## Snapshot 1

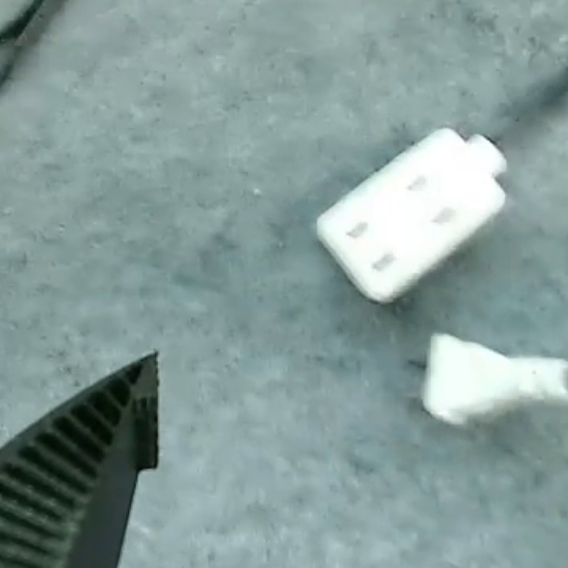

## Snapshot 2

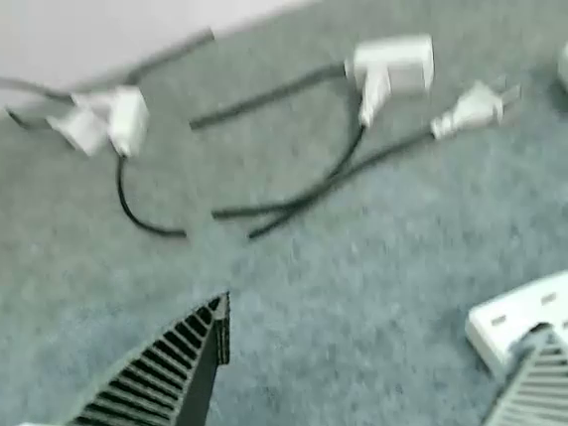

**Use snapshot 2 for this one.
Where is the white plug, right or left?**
left

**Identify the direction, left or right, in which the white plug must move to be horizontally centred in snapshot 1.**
left

